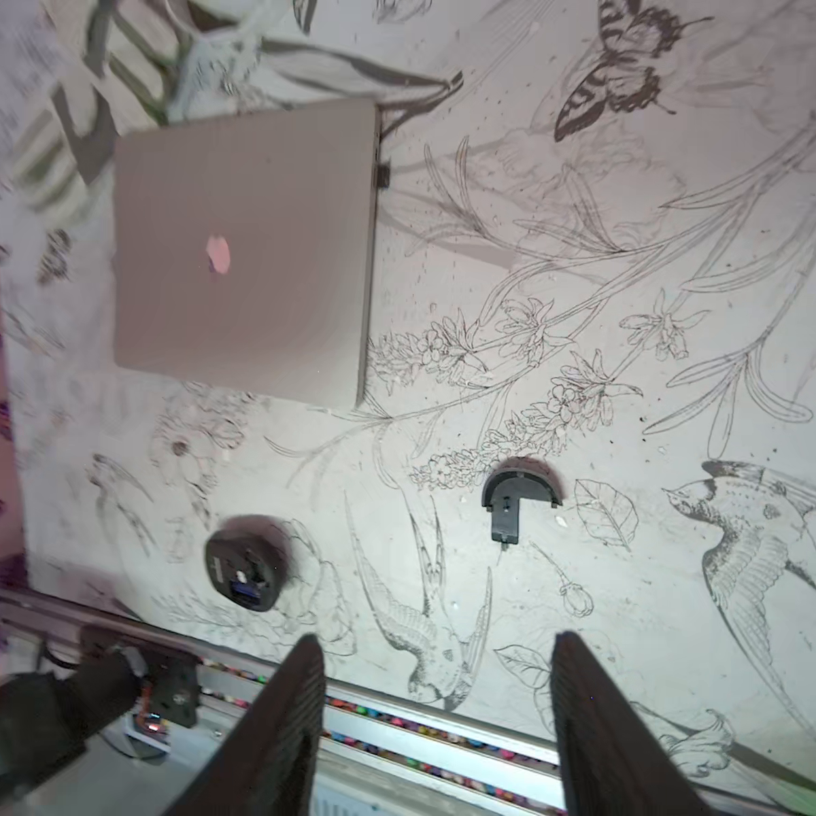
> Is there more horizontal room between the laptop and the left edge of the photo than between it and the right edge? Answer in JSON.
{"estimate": "no"}
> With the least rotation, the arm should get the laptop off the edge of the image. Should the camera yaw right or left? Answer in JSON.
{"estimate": "right"}
